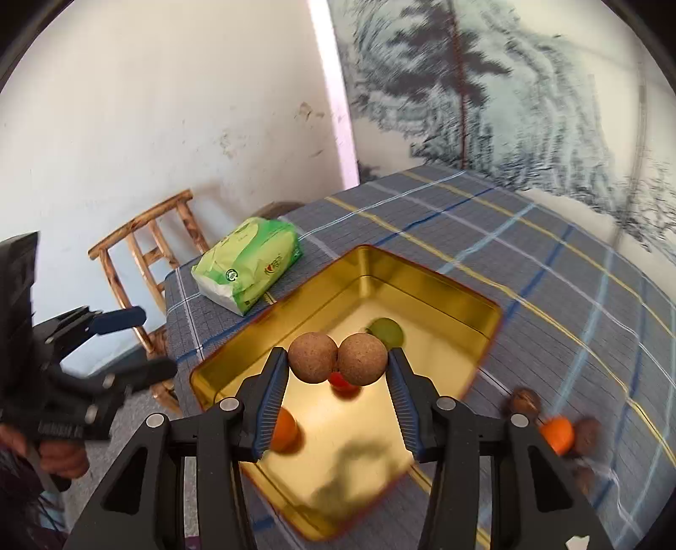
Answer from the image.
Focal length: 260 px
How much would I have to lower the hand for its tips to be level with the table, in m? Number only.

0.103

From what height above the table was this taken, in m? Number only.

0.217

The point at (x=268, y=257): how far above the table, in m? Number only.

0.043

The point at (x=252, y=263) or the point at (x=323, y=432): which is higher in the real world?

point at (x=252, y=263)

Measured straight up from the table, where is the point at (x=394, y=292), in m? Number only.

0.000

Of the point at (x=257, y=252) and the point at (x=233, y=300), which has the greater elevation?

point at (x=257, y=252)

